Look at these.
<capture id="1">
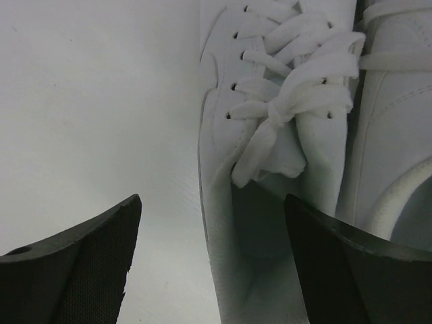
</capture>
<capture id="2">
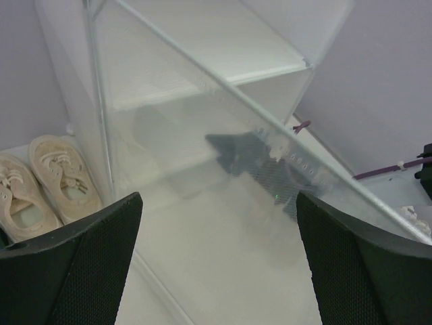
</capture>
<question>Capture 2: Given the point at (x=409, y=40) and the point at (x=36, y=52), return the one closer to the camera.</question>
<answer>The point at (x=36, y=52)</answer>
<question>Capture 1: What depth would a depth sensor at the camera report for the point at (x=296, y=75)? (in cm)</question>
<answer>Roughly 9.0 cm</answer>
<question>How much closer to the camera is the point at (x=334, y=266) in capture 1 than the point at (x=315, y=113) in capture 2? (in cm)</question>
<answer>87.1 cm</answer>
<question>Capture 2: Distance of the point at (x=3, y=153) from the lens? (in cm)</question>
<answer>Roughly 53.8 cm</answer>
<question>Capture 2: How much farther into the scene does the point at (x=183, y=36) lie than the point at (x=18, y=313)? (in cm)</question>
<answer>Roughly 38.3 cm</answer>
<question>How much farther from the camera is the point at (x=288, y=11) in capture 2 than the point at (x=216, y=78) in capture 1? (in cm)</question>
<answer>40.3 cm</answer>
